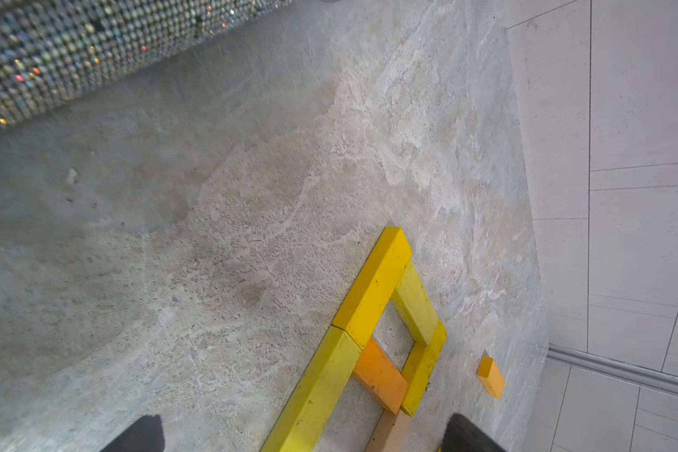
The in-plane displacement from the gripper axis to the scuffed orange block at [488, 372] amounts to 0.259 m right and 0.230 m down.
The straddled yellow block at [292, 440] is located 0.096 m from the end effector's fingertips.
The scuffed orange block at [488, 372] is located 0.418 m from the end effector's fingertips.
